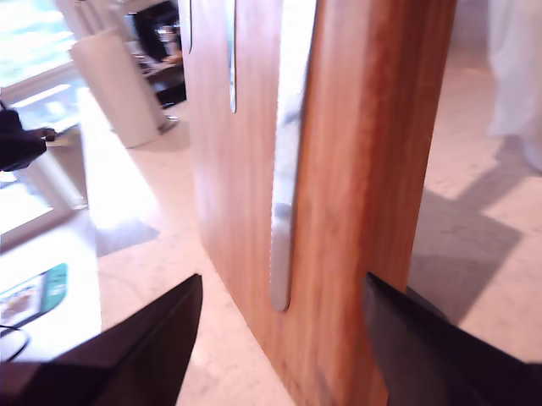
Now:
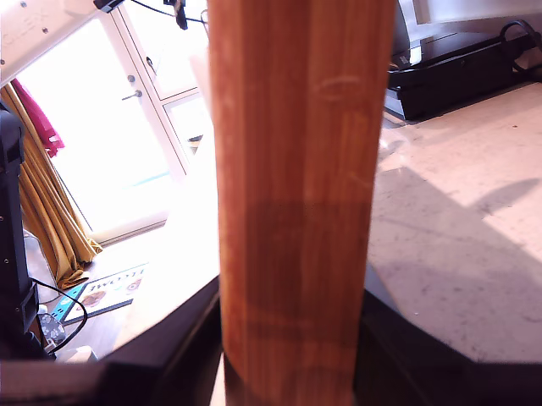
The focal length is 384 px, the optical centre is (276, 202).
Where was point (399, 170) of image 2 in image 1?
hidden
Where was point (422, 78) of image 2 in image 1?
hidden
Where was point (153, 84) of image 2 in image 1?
out of view
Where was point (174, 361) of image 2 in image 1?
on the gripper
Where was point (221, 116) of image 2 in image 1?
[367, 114]
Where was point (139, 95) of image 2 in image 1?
out of view
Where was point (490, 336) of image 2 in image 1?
[421, 249]
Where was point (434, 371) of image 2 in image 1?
on the gripper
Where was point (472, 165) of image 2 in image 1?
hidden
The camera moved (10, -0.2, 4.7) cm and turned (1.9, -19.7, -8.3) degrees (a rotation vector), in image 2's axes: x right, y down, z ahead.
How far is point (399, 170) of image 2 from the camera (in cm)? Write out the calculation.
In image 1: hidden, so can't triangulate
Estimated depth ≈ 48.5 cm
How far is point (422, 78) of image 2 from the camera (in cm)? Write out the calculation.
In image 1: hidden, so can't triangulate
Estimated depth ≈ 58.4 cm
